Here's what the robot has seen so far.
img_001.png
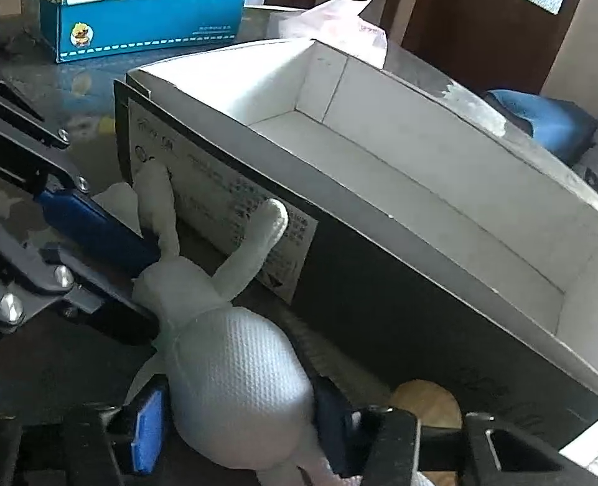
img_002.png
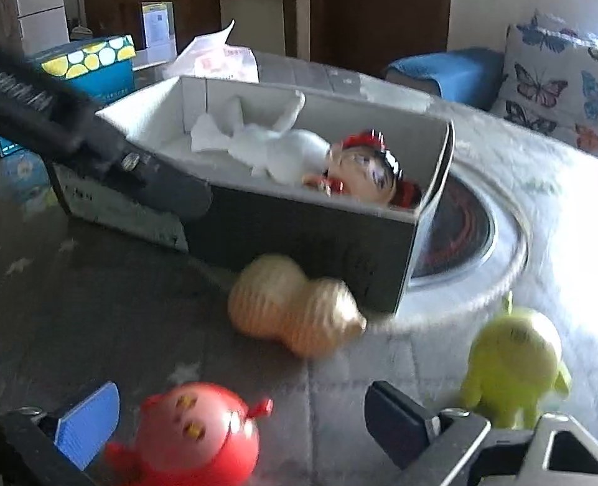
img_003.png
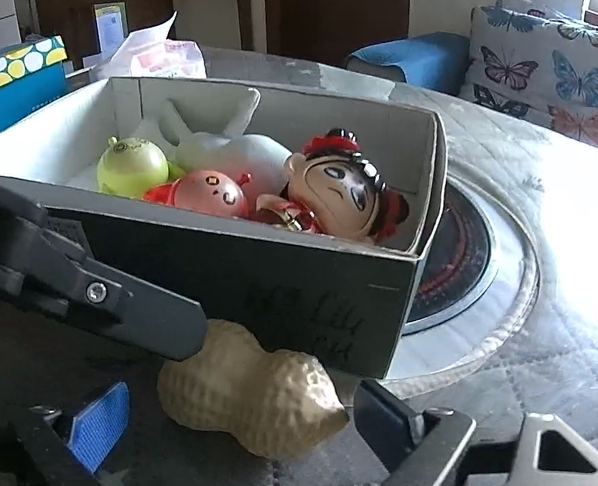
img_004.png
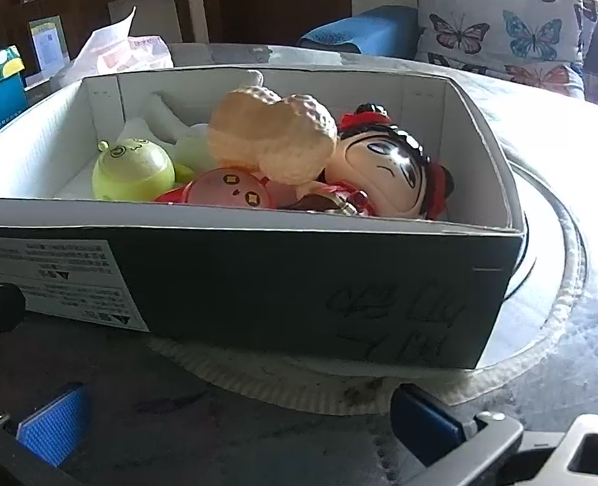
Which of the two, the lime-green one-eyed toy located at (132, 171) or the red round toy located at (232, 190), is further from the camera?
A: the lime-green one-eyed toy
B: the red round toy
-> A
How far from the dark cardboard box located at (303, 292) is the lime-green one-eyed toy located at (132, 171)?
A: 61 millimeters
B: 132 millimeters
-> B
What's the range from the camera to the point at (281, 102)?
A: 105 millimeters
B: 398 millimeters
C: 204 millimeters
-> C
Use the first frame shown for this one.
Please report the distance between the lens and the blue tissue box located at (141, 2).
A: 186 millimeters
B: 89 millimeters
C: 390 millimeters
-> C
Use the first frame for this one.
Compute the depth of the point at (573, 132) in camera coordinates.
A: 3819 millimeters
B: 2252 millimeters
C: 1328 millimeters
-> C
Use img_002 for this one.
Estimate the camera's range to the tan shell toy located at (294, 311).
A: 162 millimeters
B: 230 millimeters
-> B
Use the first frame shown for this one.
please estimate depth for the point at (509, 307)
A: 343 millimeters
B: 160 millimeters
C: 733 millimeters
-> B
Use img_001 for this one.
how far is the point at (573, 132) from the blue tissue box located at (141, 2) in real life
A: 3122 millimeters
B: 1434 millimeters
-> B
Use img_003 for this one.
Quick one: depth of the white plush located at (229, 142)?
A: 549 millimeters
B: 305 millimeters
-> B
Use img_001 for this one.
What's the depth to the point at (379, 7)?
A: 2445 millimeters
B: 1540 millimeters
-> A
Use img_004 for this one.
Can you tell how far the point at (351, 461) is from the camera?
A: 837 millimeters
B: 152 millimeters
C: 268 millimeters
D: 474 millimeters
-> B
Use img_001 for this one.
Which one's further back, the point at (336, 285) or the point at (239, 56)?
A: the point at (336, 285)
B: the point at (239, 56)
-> B
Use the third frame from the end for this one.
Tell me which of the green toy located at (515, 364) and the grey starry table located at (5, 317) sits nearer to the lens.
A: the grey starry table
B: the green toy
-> B
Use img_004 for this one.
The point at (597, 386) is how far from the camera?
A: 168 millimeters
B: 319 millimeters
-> A
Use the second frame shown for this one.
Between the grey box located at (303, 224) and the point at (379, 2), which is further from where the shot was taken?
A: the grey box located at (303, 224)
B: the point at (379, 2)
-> B
